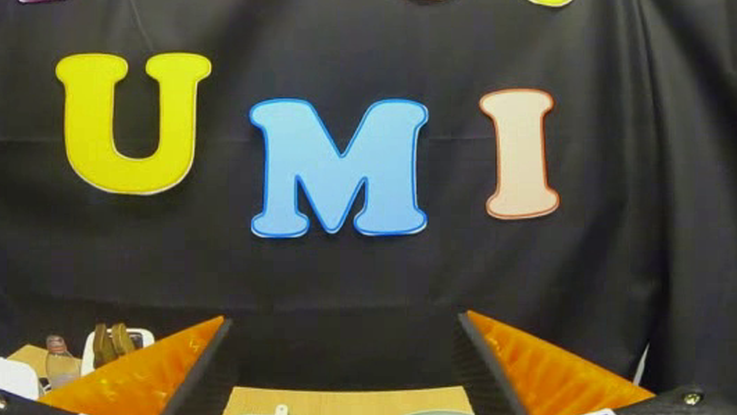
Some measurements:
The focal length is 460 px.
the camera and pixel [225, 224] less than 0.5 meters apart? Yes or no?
No
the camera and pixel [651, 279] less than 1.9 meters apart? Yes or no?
Yes
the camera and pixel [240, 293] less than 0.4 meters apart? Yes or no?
No
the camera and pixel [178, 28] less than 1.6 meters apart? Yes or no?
Yes
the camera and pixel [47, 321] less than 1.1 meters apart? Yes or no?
Yes
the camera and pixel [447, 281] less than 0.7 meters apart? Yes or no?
No
